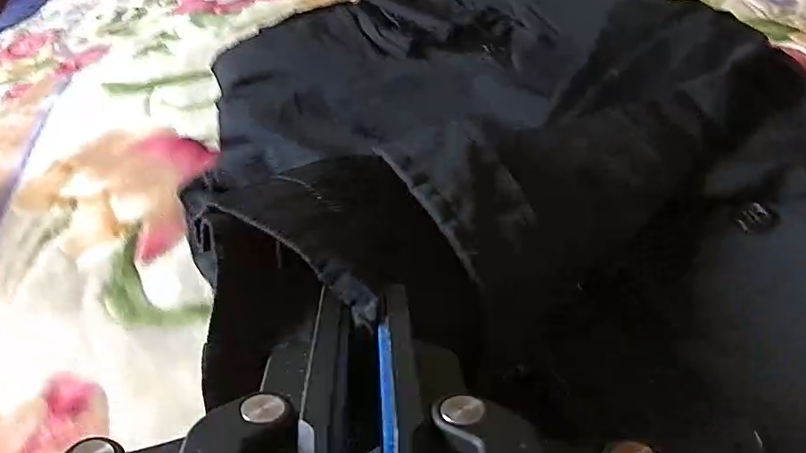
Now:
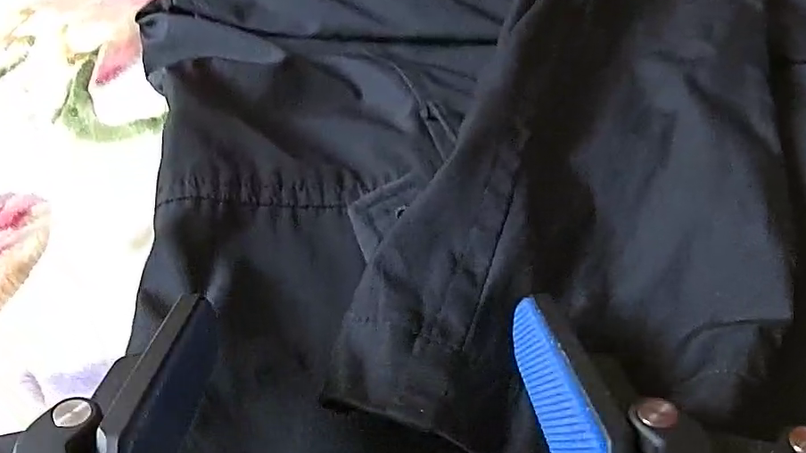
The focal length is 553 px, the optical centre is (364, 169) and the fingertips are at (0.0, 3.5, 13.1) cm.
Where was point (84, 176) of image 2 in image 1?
[138, 364]
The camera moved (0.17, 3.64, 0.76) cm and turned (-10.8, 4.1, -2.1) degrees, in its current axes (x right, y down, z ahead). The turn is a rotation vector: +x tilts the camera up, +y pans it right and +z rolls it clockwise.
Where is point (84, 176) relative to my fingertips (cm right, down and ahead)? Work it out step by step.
Same point in image 1: (138, 364)
Lens distortion: too large to triangulate
Depth by eye ≈ 20.5 cm
Right of the camera ≈ -11.4 cm
Down from the camera ≈ 0.3 cm
From the fingertips = (right, down, depth) − fingertips = (-11.4, 0.3, 20.5) − (0.0, 3.5, 13.1) = (-11.4, -3.2, 7.4) cm
Between the fingers? no
